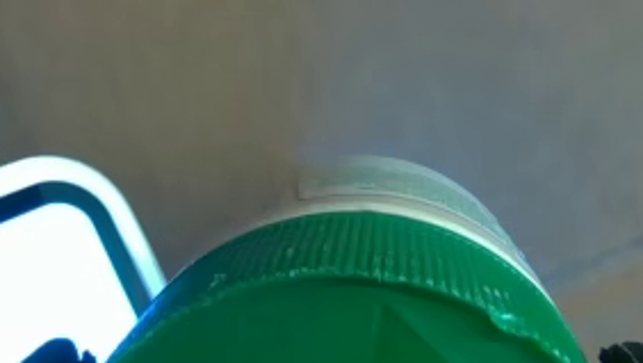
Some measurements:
please estimate depth for the point at column 532, row 245
A) 31.8 centimetres
B) 21.2 centimetres
B)
please estimate depth for the point at column 425, row 355
A) 4.4 centimetres
B) 2.7 centimetres
C) 7.2 centimetres
C)
please estimate depth for the point at column 165, row 92
A) 12.9 centimetres
B) 53.0 centimetres
C) 26.1 centimetres
C)
please estimate depth for the point at column 635, row 261
A) 66.5 centimetres
B) 19.9 centimetres
C) 36.4 centimetres
D) 10.9 centimetres
B)
please estimate depth for the point at column 83, row 90
A) 27.8 centimetres
B) 14.4 centimetres
C) 53.6 centimetres
D) 103.4 centimetres
A)
please estimate depth for the point at column 546, row 190
A) 20.7 centimetres
B) 10.6 centimetres
A)
